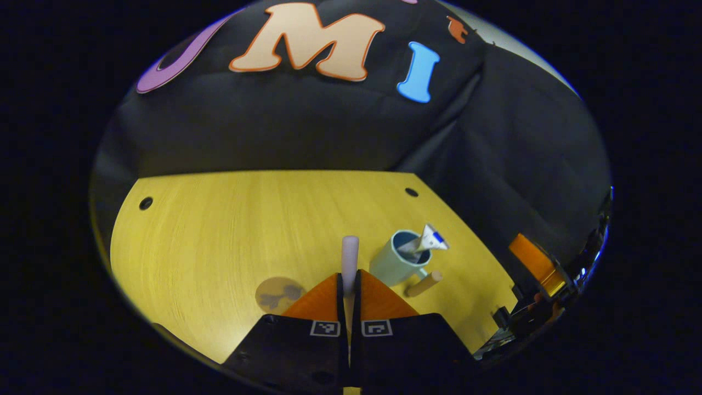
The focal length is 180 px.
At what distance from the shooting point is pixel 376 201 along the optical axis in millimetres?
494

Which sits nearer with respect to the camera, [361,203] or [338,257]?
[338,257]

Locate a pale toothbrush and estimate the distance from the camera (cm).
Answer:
(350, 253), 12.5 cm

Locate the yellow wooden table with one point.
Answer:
(230, 230)

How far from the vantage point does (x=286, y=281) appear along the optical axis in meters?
0.24

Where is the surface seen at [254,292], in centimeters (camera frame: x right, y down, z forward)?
(-15.0, 15.4, 20.8)

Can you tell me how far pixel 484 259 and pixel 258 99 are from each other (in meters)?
0.80

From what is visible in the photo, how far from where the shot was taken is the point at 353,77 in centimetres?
33.8

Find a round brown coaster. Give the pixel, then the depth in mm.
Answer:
[278, 294], 222 mm

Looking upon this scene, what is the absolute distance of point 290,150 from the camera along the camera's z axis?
1.471 ft

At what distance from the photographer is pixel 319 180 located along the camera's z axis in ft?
1.62

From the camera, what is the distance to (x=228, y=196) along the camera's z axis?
33.6 centimetres

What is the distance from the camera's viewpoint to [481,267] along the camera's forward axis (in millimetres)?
378

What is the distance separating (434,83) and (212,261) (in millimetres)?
786

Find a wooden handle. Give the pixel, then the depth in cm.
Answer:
(423, 283), 24.7 cm

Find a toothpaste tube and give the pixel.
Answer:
[429,239]

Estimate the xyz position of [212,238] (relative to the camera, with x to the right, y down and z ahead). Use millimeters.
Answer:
(-259, 72, 244)

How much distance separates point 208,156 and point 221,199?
0.17m

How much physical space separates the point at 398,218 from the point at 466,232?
0.27 metres

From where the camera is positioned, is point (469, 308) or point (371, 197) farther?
point (371, 197)

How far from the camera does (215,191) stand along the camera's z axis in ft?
1.09

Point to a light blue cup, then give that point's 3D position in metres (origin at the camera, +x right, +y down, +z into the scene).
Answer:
(394, 264), at (0.064, 0.105, 0.250)

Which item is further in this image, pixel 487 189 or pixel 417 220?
pixel 487 189
